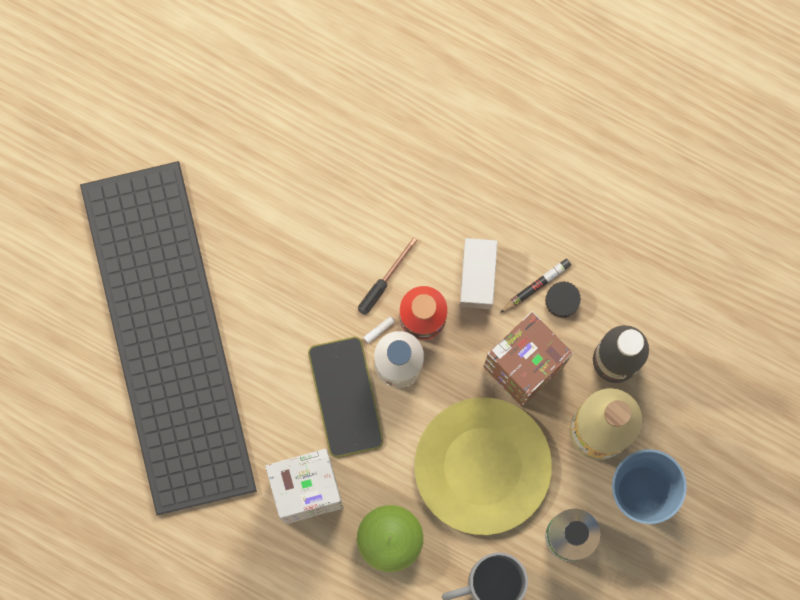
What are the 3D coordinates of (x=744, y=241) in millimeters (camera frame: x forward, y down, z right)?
(3651, -75, 440)

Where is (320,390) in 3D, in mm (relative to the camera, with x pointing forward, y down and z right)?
(3621, 115, -101)

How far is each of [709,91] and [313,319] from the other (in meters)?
0.588

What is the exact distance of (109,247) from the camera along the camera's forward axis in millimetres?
3632

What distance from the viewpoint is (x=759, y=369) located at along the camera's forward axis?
11.919 feet

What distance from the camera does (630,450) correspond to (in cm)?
362.1

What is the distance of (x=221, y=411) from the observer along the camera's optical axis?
11.839 feet

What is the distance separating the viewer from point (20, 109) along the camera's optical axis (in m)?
3.669

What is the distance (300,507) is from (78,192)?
0.547 metres

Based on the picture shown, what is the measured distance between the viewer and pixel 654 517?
354.0cm

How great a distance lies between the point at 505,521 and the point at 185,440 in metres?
0.417

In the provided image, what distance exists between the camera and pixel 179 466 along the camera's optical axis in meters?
3.601

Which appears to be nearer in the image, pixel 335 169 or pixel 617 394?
pixel 617 394

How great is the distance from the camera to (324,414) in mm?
3617

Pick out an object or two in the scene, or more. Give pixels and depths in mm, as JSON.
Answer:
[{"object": "bottle", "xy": [423, 312], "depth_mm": 3518}, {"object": "marker", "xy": [537, 284], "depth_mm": 3633}]

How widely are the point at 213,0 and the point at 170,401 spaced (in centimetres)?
52.3
